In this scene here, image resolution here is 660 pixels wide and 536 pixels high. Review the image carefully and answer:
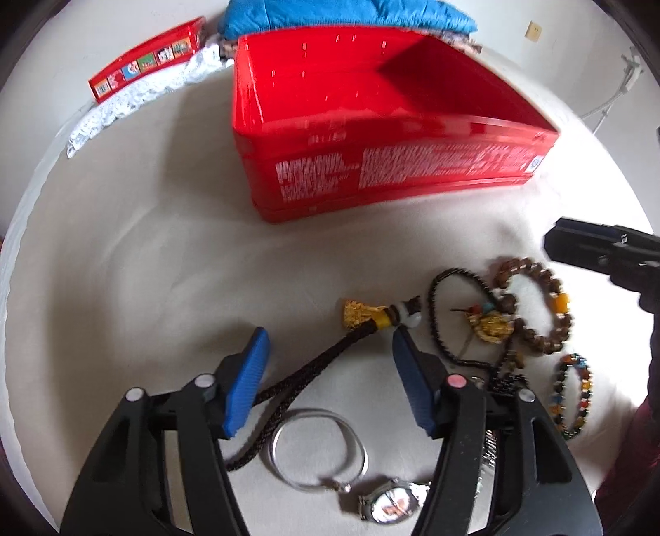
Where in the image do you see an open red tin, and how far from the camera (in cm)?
(371, 173), 13.2 cm

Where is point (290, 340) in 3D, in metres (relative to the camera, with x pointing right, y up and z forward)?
(-0.021, -0.035, 0.125)

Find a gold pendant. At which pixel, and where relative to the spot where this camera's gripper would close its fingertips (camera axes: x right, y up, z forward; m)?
[359,315], offset (0.014, 0.012, -0.004)

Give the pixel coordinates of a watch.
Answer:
(390,503)

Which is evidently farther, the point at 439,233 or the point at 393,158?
the point at 439,233

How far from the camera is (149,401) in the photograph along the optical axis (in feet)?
0.198

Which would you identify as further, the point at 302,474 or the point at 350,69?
the point at 350,69

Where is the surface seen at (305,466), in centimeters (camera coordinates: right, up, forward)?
(-1.3, -9.8, 9.9)

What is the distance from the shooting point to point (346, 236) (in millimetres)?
149

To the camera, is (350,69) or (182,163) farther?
(350,69)

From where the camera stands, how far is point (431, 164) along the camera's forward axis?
135mm

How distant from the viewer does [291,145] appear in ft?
0.334

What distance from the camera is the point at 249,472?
95 mm

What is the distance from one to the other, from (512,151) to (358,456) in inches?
8.55

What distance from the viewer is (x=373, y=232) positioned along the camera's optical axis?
15.1cm

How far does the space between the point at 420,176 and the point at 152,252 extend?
0.609 ft

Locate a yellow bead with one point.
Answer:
(562, 303)

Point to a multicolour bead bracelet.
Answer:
(573, 396)

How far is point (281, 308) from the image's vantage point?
0.131m

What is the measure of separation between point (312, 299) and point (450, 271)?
0.083 meters

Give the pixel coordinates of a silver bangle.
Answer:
(317, 449)

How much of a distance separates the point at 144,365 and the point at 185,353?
3.4 cm

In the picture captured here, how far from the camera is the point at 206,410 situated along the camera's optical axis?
2.43 inches
